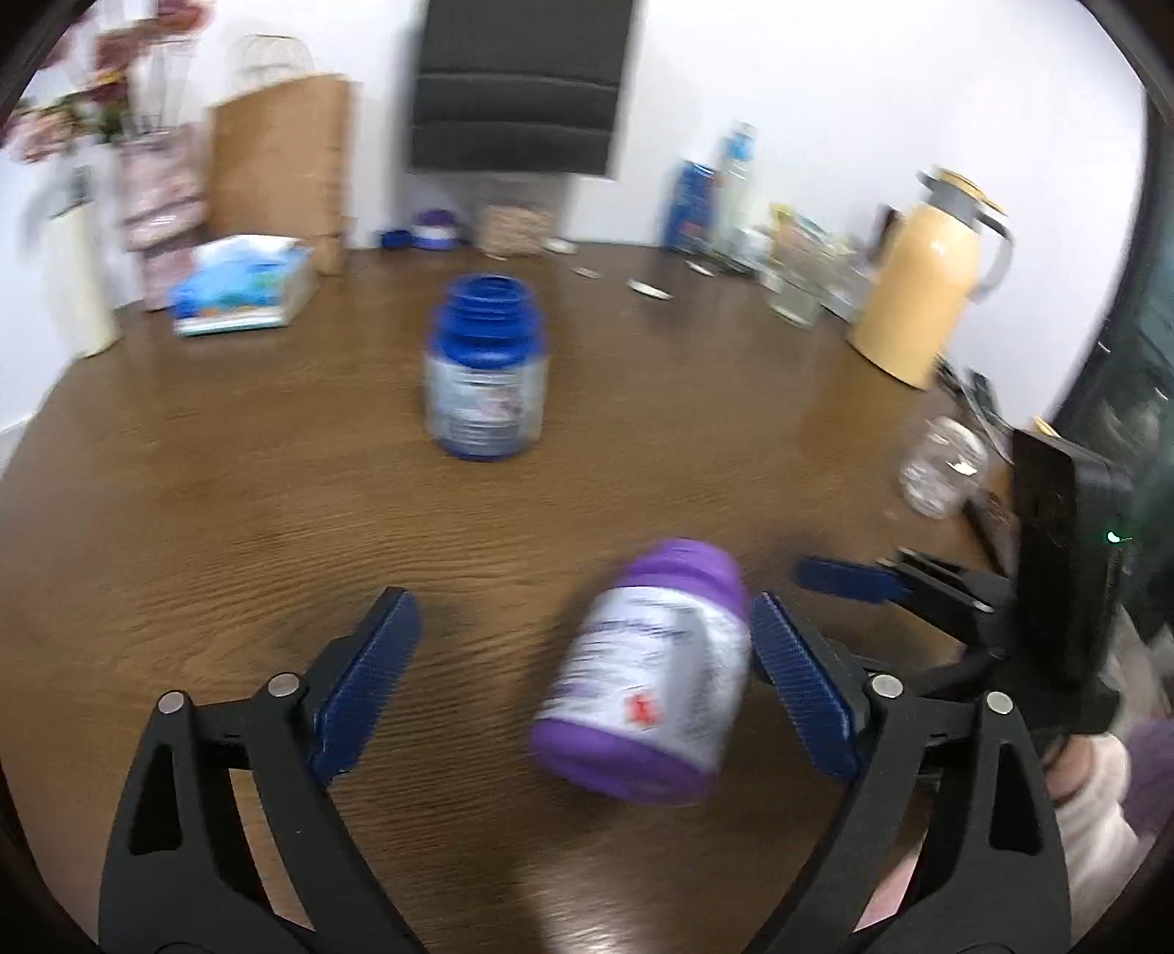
Give the 3D coordinates of the blue bottle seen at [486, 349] relative to the camera origin, in centimetres, with the axis convention x right, y down, z forward.

[-4.9, -6.0, 22.2]

